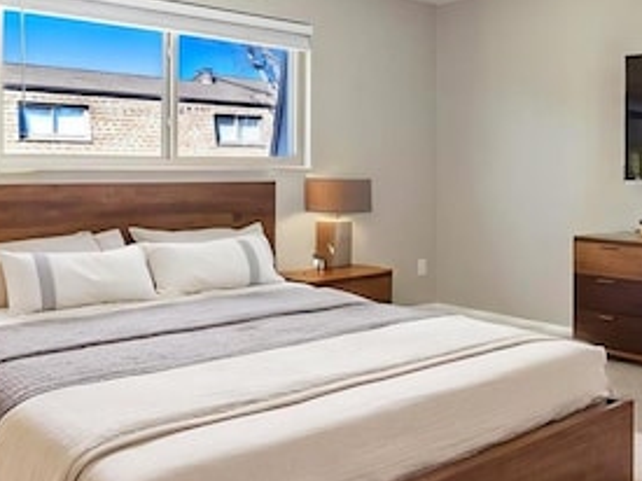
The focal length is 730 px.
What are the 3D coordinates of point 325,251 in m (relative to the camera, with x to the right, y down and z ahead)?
(0.04, 0.06, 4.90)

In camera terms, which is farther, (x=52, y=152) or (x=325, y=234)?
(x=325, y=234)

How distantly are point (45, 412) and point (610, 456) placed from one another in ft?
6.19

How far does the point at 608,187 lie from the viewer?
4.71m

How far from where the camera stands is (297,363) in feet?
8.16

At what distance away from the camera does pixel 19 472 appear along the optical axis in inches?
78.2

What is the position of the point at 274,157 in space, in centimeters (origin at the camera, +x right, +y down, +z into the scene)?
(-30, -57, 495)

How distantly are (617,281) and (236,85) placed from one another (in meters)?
2.67

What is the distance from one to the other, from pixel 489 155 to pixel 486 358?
10.4 ft

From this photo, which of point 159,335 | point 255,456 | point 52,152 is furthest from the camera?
point 52,152

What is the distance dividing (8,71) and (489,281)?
3.54 metres

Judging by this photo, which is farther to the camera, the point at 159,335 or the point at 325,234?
the point at 325,234

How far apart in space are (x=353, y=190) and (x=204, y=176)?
955 millimetres

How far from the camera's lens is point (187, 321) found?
3095 millimetres

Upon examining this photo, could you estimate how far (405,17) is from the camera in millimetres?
5540

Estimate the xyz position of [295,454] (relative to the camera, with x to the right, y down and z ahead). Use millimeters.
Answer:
(-57, 523, 1881)

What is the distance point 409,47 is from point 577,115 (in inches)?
57.2

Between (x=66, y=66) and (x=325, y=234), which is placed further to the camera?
(x=325, y=234)

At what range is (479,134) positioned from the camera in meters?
5.49

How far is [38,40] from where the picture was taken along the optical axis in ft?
13.1

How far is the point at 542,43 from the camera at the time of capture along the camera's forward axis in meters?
5.01

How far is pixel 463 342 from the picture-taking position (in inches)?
106

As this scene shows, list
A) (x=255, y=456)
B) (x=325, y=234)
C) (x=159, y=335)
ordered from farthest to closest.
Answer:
(x=325, y=234), (x=159, y=335), (x=255, y=456)
